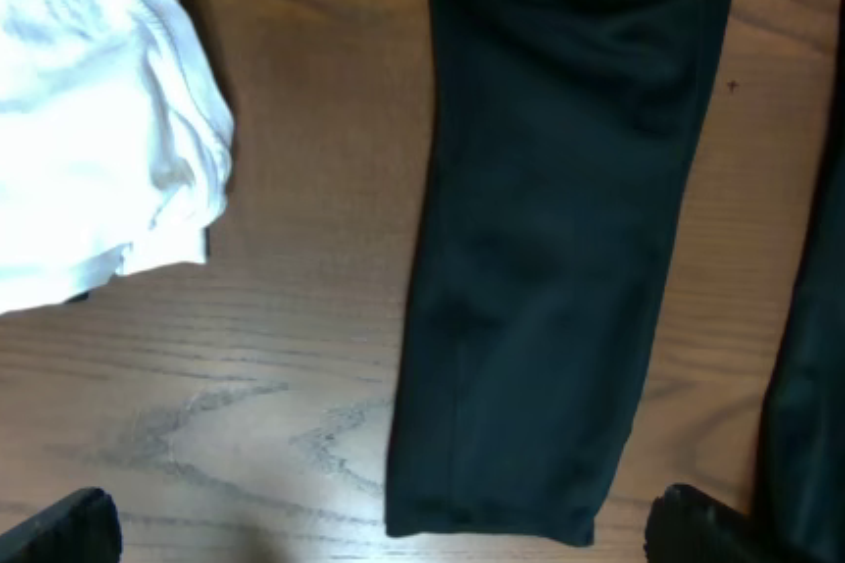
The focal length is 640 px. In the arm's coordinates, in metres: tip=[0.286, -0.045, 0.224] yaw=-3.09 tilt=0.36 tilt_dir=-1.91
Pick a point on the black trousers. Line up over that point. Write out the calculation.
Black trousers: pixel (575, 22)
Going straight down, the gripper lands at: (321, 301)
Error right in the image ~ 0.125 m
Error up in the image ~ 0.140 m
Image right, in the arm's axes = (cos(yaw), sin(yaw)) = (cos(-3.09), sin(-3.09)) = (-0.999, -0.052)
Image up, in the arm's axes = (-sin(yaw), cos(yaw)) = (0.052, -0.999)
Move = error right * image right + error up * image up = 0.125 * (-0.999, -0.052) + 0.140 * (0.052, -0.999) = (-0.118, -0.146) m
Goal = tip + move = (0.286, -0.045) + (-0.118, -0.146) = (0.168, -0.191) m
Length of the move = sqrt((-0.118)**2 + (-0.146)**2) = 0.188 m
Already lined up (within 0.02 m)? 0.188 >= 0.02, so no
